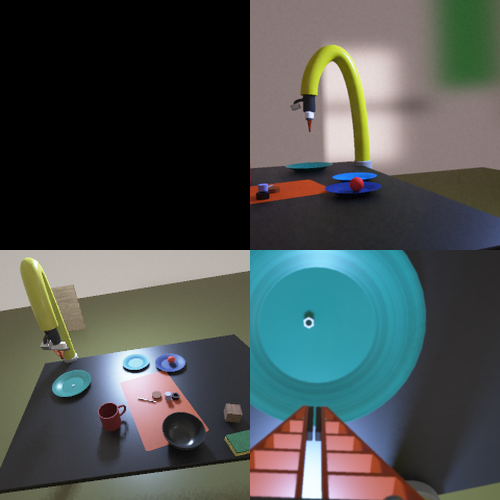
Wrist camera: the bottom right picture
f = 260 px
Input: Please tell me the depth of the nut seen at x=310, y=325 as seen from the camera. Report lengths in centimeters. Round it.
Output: Depth: 25cm.
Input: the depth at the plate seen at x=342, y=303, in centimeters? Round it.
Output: Its depth is about 26cm.
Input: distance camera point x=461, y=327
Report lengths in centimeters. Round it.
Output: I'd estimate 30cm.
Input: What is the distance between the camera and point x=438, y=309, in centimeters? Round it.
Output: 28cm from the camera.
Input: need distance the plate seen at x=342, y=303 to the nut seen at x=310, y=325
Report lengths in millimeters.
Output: 38mm
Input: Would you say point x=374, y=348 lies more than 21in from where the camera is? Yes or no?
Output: No.
